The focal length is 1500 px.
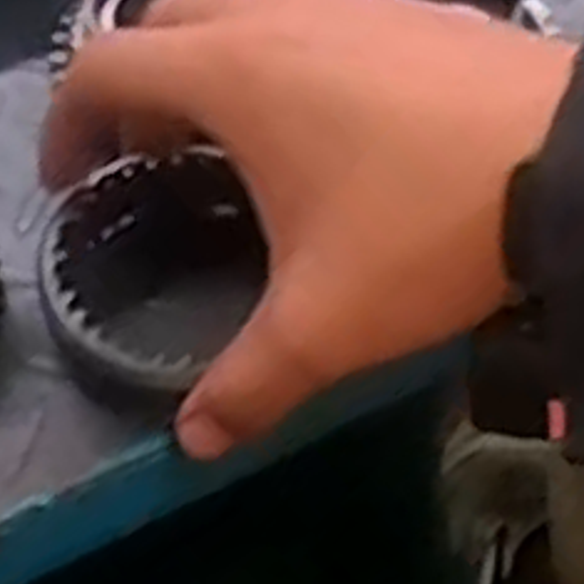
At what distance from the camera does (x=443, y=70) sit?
0.347m

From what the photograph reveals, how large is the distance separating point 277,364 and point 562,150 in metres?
0.092

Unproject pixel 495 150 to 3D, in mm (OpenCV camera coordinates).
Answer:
(44, -30, 327)

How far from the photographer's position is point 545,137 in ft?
1.048

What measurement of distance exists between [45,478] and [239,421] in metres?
0.059

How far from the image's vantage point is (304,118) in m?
0.351

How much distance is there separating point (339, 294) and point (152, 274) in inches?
4.19

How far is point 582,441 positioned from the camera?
30.9cm

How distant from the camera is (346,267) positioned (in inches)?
13.63

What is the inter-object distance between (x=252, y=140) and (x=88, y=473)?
4.21 inches

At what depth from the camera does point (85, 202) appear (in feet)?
1.415

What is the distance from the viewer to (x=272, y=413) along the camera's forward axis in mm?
381

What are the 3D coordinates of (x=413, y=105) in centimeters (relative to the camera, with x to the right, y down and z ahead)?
(2.7, -4.1, 34.0)

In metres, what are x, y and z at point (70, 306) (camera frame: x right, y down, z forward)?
(-0.061, 0.004, 0.411)

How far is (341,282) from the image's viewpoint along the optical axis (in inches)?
13.67

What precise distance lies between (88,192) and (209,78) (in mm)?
82

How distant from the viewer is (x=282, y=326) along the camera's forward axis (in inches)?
14.38
